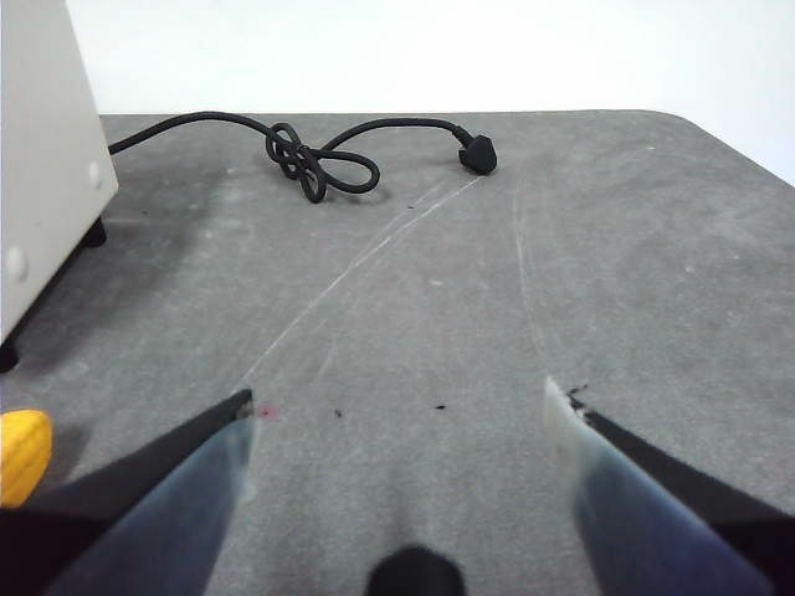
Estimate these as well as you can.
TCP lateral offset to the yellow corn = 16.0 cm left
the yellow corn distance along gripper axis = 8.5 cm
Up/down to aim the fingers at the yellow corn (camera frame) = down
